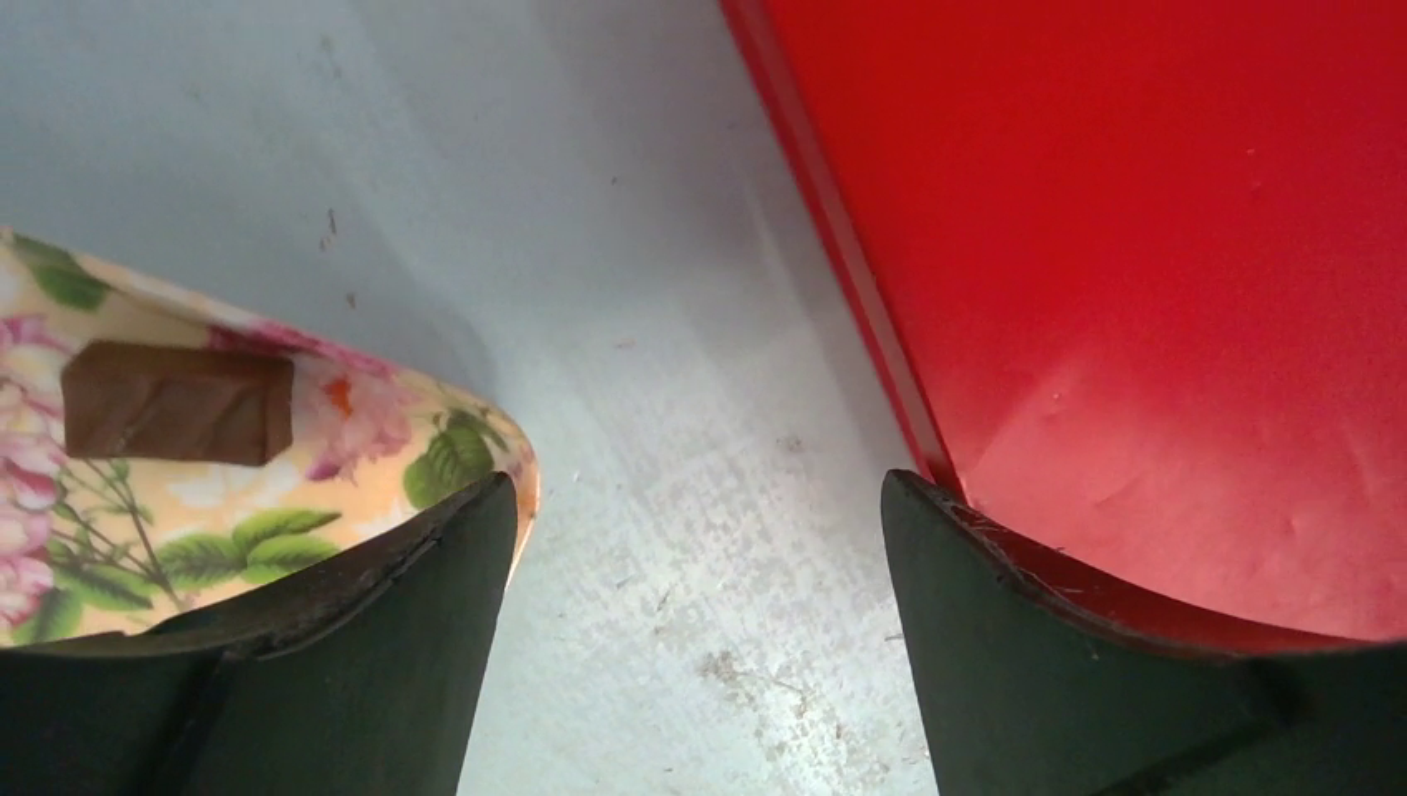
The physical width of the chocolate at column 178, row 405 comes out to 2 cm.
